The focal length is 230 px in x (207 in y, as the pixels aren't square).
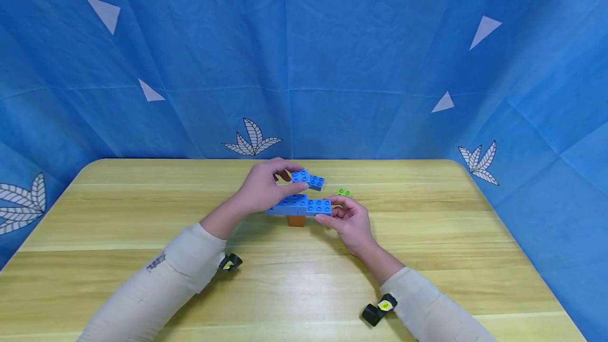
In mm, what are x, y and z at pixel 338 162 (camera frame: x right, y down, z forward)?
(105, -25, 669)

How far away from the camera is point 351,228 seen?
41.7 cm

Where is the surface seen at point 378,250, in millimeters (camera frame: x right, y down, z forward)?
(134, 156, 406)

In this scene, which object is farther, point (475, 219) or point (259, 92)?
point (475, 219)

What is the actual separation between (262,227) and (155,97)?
0.375 m

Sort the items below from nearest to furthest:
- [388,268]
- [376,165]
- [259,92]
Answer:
[388,268], [259,92], [376,165]

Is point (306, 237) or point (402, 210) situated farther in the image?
point (402, 210)

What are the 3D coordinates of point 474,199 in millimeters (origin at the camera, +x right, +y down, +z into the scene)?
(424, 79, 568)

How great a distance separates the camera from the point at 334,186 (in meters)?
0.577

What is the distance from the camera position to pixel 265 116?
0.529m

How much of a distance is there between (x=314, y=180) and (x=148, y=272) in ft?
1.202

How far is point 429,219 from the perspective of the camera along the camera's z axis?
0.523 metres

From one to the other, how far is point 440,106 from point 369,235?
0.341 metres

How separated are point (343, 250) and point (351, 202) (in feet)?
0.370

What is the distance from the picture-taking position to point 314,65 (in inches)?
17.15

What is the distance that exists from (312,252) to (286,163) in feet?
0.685

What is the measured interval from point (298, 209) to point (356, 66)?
321mm

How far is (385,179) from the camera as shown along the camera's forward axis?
60.0cm

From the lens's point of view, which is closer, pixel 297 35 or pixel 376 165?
pixel 297 35

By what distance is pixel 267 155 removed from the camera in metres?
0.629

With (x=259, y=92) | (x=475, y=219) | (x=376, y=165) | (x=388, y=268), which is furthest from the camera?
(x=376, y=165)

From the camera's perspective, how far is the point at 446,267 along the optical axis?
45.3 centimetres

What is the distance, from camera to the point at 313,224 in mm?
504
